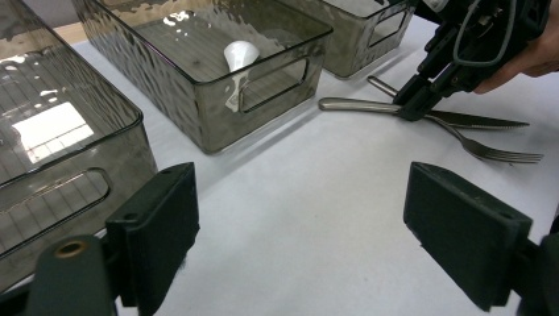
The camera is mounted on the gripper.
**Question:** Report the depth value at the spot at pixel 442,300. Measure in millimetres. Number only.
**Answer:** 193

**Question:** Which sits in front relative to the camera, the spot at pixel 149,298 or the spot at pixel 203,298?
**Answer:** spot at pixel 149,298

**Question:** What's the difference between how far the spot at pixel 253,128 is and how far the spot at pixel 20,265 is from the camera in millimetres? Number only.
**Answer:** 109

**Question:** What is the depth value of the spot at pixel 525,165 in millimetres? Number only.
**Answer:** 287

